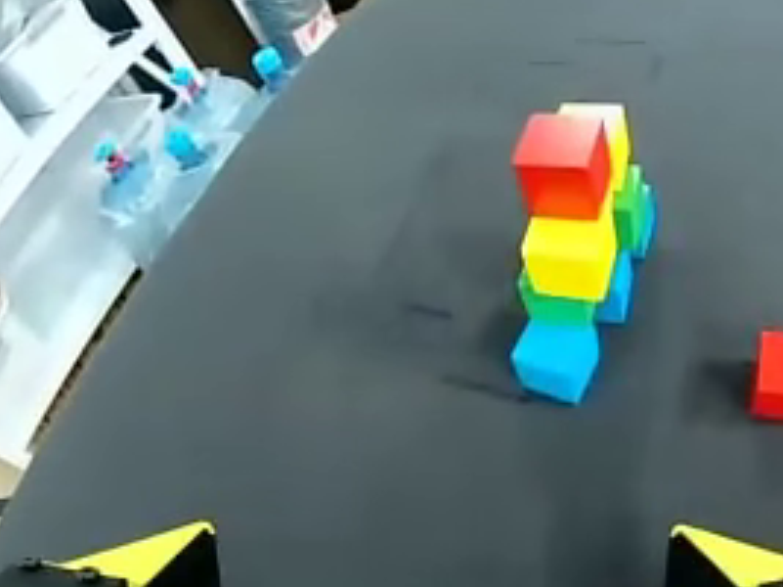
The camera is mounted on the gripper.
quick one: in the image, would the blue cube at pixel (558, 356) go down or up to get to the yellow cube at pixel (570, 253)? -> up
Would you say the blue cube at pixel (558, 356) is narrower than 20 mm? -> no
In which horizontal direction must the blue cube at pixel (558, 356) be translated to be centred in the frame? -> left
